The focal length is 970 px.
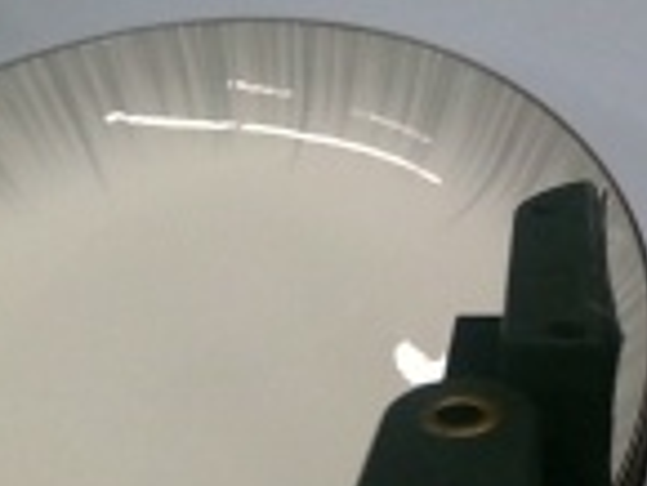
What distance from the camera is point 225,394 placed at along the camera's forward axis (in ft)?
0.727

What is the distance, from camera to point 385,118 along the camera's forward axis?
24.2cm

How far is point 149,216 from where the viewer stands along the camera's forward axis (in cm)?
25.6

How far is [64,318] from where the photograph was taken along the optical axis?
240mm

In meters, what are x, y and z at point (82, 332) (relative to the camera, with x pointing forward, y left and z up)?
(0.237, 0.052, -0.020)

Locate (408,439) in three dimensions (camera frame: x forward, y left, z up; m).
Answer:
(0.068, -0.006, -0.014)

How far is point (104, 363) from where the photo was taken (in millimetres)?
231

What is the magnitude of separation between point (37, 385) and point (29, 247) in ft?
0.121

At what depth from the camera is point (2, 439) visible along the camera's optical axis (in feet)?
0.728

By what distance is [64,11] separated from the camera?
1.170 ft

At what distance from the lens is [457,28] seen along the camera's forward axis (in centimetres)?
32.0

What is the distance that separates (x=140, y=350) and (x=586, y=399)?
171mm

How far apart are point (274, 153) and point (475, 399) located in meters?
0.187

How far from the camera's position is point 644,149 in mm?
265

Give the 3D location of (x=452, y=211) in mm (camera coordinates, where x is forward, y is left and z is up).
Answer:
(229, -31, 7)

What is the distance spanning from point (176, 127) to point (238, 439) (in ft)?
0.276
